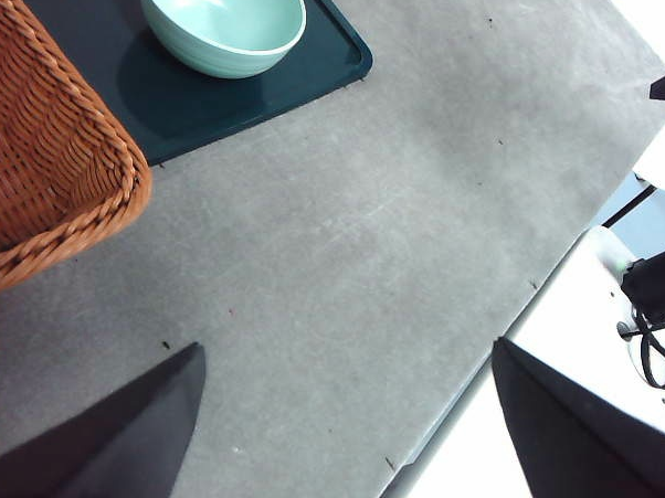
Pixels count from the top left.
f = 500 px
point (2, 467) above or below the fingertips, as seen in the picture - below
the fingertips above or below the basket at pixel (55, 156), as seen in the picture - below
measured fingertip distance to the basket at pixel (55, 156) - 24.2cm
